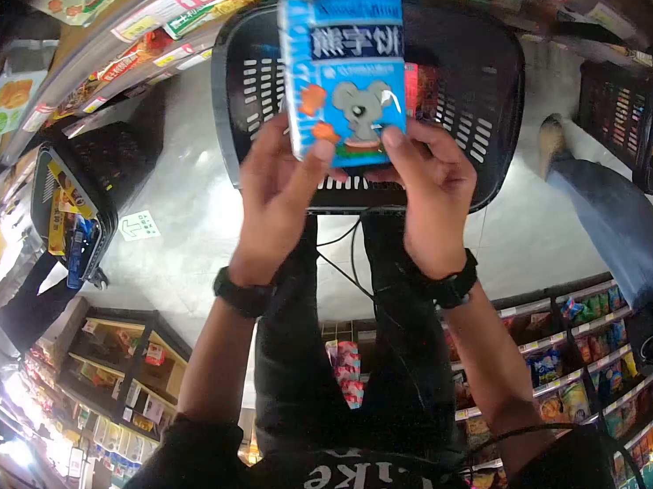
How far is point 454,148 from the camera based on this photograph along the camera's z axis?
0.664 ft

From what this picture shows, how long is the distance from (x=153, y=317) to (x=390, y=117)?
6.049 feet

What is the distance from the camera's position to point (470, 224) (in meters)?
1.013

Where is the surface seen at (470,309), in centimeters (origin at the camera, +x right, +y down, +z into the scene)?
(14.5, 6.6, 24.2)

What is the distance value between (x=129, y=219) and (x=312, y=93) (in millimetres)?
1287

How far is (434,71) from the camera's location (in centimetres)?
54.9

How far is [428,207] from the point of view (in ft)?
0.640

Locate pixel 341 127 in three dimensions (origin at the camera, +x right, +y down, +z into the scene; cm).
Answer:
(1.0, -8.6, 18.6)

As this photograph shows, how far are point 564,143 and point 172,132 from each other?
56.22 inches

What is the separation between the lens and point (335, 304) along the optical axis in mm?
1407

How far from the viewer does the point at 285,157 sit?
8.76 inches

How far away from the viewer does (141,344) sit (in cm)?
137.6

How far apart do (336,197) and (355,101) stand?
34.4 cm

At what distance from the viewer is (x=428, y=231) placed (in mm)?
208

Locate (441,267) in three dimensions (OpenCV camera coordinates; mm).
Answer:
(100, 20, 221)

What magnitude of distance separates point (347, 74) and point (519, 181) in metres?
1.001

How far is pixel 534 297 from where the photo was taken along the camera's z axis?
1.159m

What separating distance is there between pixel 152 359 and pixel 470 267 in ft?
6.219
